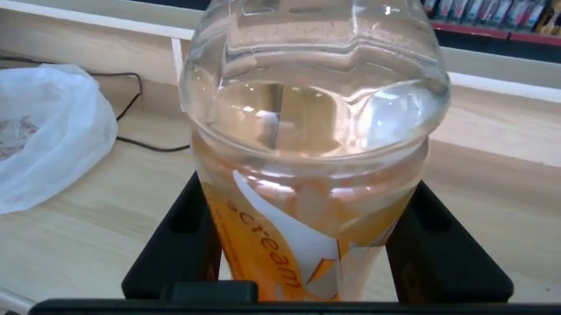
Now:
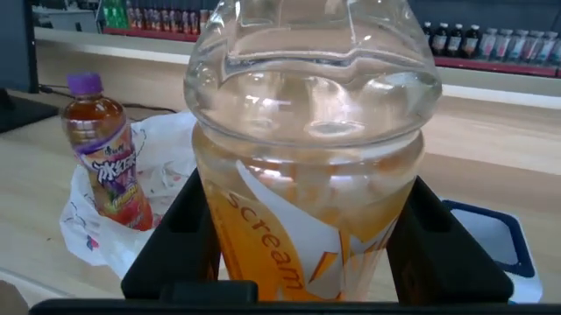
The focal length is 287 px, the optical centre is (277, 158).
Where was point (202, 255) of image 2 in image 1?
on the gripper
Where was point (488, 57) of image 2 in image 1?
[448, 17]
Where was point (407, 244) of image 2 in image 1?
on the gripper
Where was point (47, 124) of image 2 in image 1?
out of view
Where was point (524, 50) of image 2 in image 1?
[483, 10]
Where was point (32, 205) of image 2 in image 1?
out of view
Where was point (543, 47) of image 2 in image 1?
[502, 8]
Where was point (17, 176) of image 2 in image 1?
out of view
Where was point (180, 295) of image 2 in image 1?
on the gripper
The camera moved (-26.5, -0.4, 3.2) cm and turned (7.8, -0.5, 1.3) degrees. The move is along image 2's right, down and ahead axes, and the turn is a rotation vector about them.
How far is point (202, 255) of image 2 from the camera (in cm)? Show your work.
In image 1: it moves with the camera, so can't triangulate
Depth by eye ≈ 7.4 cm
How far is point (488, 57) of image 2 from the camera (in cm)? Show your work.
In image 1: (448, 17)
Lens distortion: small
Corrected for the turn = (448, 17) rotated by (-7.8, 0.5, -1.3) degrees = (439, 59)
Disparity in x = 439 - 488 = -49 px
Pixels from centre = 439 - 277 = 162 px
Depth = (focal length · move right - pixels from centre · move ahead) / disparity = (287 · (-26.5) - 162 · 3.2) / (-49) = (-7605.5 - 518.4) / (-49) = -8123.9 / (-49) = 165.8 cm
